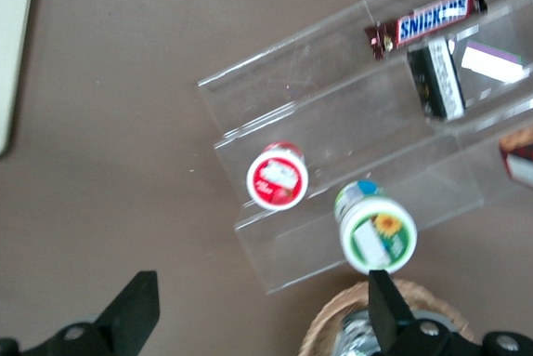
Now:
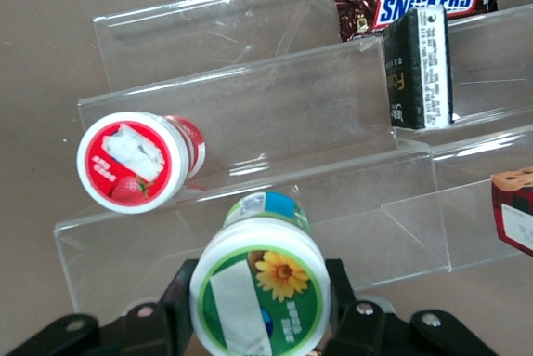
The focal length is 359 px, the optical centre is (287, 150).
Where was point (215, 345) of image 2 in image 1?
[362, 264]
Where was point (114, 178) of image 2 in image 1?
[271, 191]
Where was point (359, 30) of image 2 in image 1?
[387, 49]
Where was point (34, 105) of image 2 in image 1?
[167, 151]
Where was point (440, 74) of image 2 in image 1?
[451, 82]
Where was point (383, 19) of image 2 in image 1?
[402, 37]
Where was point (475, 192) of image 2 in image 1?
[490, 151]
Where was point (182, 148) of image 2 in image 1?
[304, 165]
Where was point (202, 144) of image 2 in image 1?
[302, 156]
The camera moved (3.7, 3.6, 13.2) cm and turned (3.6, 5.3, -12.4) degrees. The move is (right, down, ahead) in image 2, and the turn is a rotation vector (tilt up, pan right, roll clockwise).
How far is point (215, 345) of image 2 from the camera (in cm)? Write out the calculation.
Match in image 1: (362, 264)
Lens distortion: small
With the camera's turn undone = (362, 264) rotated by (-3.6, -5.3, 12.4) degrees = (301, 298)
Parallax in x = 301 - 215 = 86 px
Pixels from centre = 301 - 287 = 14 px
Depth = (focal length * move right - pixels from centre * move ahead) / parallax = (359 * 3.7 - 14 * 13.2) / 86 = (1328.3 - 184.8) / 86 = 1143.5 / 86 = 13.3 cm
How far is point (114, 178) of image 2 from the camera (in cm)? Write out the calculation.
Match in image 1: (271, 191)
Lens distortion: small
With the camera's turn undone = (271, 191) rotated by (-3.6, -5.3, 12.4) degrees = (226, 206)
Parallax in x = 226 - 114 = 112 px
Pixels from centre = 226 - 287 = -61 px
Depth = (focal length * move right - pixels from centre * move ahead) / parallax = (359 * 3.7 - (-61) * 13.2) / 112 = (1328.3 - (-805.2)) / 112 = 2133.5 / 112 = 19.0 cm
